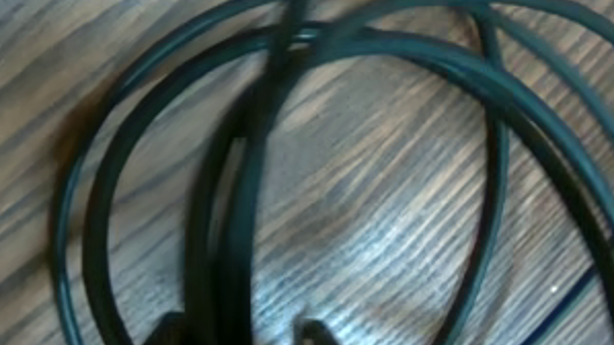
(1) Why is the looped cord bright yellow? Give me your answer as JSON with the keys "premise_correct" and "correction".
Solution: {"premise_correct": false, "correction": "The looped cord is not bright yellow; it is dark, close to black with a greenish-blue tint."}
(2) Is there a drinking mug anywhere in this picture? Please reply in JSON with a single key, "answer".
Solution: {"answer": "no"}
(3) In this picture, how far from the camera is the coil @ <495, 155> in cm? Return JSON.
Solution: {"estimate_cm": 17.8}
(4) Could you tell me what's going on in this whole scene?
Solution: Loops of dark, cable-like cord lie across a brownish-grey surface with a streaky wood grain. Some of the strands are blurred, and light reflects off part of the surface. Small dark shapes, possibly gripper tips, poke in at the bottom edge.
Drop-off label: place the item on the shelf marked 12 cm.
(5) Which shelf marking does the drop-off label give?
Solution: The label gives the shelf marked 12 cm.
